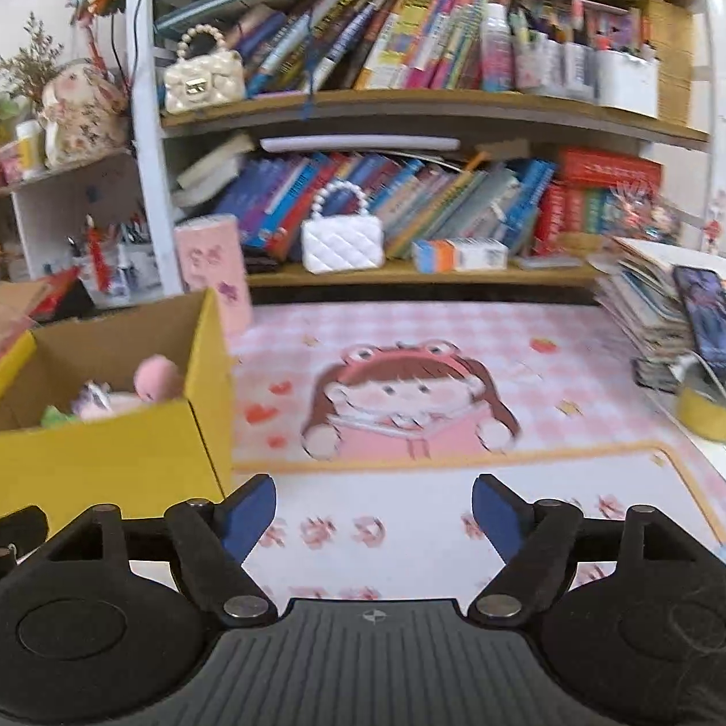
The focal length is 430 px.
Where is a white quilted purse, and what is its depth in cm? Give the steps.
Location: (340, 242)
Endpoints: (302, 229), (380, 222)
Apparent span = sqrt((380 - 302)**2 + (229 - 222)**2) = 78 px
Actual span ~ 12.2 cm
Depth = focal length * actual span / apparent span = 430 * 12.2 / 78 = 67.3 cm
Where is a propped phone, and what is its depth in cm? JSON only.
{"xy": [718, 338], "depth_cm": 36.3}
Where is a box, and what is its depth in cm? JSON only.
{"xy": [155, 457], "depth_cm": 26.5}
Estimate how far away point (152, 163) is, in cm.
55.6
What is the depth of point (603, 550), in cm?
7.8
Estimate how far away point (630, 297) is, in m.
0.518
